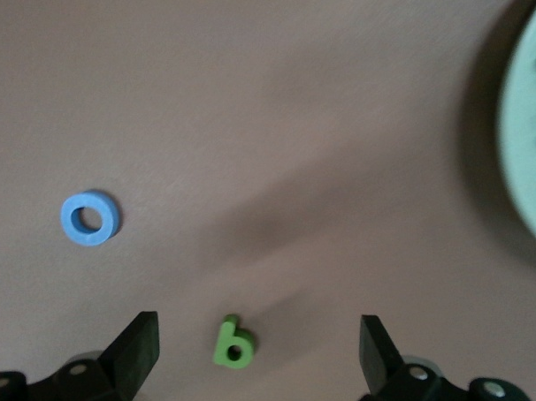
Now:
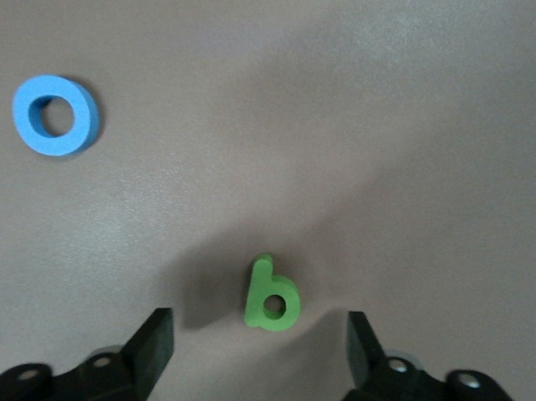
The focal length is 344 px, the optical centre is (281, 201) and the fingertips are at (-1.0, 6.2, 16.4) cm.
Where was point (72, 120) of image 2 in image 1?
[101, 221]
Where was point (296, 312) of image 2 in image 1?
[249, 358]
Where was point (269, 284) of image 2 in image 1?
[231, 338]
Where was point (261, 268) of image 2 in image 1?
[226, 327]
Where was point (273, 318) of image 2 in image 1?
[233, 360]
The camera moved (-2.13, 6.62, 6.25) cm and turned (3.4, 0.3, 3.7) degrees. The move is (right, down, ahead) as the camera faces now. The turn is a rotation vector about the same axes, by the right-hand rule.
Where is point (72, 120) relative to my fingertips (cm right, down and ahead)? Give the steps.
Match in image 1: (101, 221)
Lens distortion: small
With the camera's turn undone = (101, 221) rotated by (-3.4, -0.3, -3.7) degrees = (100, 253)
Disparity in y = 253 - 120 = 133 px
Pixels from centre = 253 - 201 = 52 px
Depth = (focal length · move down - pixels from centre · move ahead) / disparity = (344 · 6.62 - 52 · 6.25) / 133 = (2277.28 - 325) / 133 = 1952.28 / 133 = 14.7 cm
Right of the camera = (x - centre x) · depth / focal length = (72 - 281) · 14.7 / 344 = -8.9 cm
Down from the camera = (y - centre y) · depth / focal length = (120 - 201) · 14.7 / 344 = -3.5 cm
From the fingertips = (right, down, depth) - fingertips = (-8.9, -3.5, 14.7) - (-1.0, 6.2, 16.4) = (-7.9, -9.7, -1.7) cm
Between the fingers? no
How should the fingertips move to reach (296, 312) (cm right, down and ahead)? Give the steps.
Match in image 1: (249, 358)
Lens distortion: small
With the camera's turn undone = (249, 358) rotated by (-3.4, -0.3, -3.7) degrees = (257, 385)
Disparity in y = 385 - 312 = 73 px
Pixels from centre = 385 - 201 = 184 px
Depth = (focal length · move down - pixels from centre · move ahead) / disparity = (344 · 6.62 - 184 · 6.25) / 73 = (2277.28 - 1150) / 73 = 1127.28 / 73 = 15.4 cm
Right of the camera = (x - centre x) · depth / focal length = (296 - 281) · 15.4 / 344 = 0.7 cm
Down from the camera = (y - centre y) · depth / focal length = (312 - 201) · 15.4 / 344 = 5.0 cm
From the fingertips = (right, down, depth) - fingertips = (0.7, 5.0, 15.4) - (-1.0, 6.2, 16.4) = (1.7, -1.2, -1.0) cm
Between the fingers? maybe
